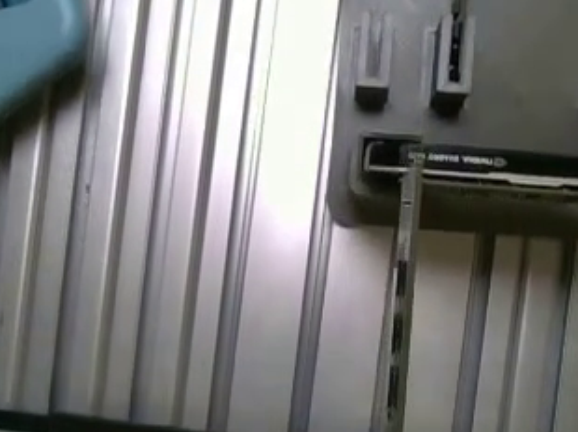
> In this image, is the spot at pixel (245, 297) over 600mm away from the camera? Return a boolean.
false
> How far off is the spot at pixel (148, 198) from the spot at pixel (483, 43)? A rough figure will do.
approx 175mm
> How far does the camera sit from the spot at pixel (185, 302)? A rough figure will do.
Close to 354mm.
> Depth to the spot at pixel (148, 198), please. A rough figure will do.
360mm, roughly.
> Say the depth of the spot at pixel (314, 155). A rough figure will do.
358mm from the camera.
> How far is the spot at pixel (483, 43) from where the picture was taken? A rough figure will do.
Somewhere near 349mm.
